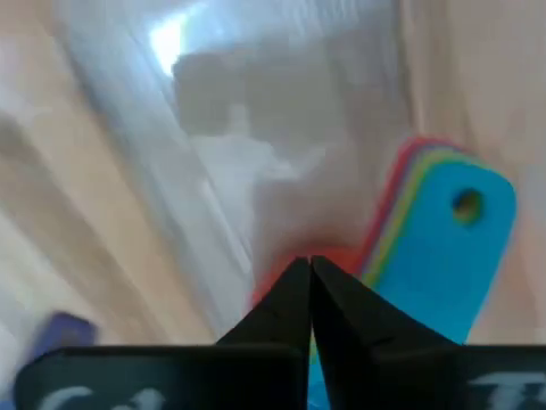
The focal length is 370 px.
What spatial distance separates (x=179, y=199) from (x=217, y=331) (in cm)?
8.7

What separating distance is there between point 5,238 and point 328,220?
0.162m

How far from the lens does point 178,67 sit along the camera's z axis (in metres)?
0.145

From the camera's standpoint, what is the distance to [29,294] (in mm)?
202

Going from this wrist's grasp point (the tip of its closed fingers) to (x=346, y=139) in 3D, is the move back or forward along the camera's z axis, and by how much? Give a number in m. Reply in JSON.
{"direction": "forward", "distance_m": 0.048}

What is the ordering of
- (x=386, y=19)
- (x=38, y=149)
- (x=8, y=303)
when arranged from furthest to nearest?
(x=8, y=303) > (x=38, y=149) > (x=386, y=19)

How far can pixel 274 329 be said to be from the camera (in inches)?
2.47

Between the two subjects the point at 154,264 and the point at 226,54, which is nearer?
the point at 226,54

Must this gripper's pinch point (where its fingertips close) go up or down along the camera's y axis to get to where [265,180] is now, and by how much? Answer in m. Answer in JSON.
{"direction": "up", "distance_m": 0.031}

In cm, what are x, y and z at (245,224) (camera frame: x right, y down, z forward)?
(-1.3, 1.0, 17.8)

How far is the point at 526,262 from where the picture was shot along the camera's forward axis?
0.615 ft

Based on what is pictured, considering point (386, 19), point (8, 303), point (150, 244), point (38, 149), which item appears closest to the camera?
point (386, 19)

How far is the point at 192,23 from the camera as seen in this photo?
13.7 cm

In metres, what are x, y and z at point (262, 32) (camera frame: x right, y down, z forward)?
(-0.004, -0.064, 0.138)

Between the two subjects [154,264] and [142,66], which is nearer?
[142,66]

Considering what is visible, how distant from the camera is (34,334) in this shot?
0.708 ft

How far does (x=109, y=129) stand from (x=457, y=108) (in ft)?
0.479

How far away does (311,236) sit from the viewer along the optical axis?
18.1cm

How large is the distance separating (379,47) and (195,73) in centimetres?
7.2

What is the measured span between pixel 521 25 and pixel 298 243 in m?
0.126

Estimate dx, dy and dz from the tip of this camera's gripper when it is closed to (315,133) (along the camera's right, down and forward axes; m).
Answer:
(0.008, -0.050, 0.047)

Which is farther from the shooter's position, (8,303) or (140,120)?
(8,303)

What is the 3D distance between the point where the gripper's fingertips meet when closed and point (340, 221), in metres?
0.072

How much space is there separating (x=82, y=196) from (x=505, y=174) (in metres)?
0.195

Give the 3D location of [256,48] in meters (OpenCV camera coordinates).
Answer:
(-0.006, -0.060, 0.141)

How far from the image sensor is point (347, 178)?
0.166 m

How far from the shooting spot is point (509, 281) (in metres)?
0.193
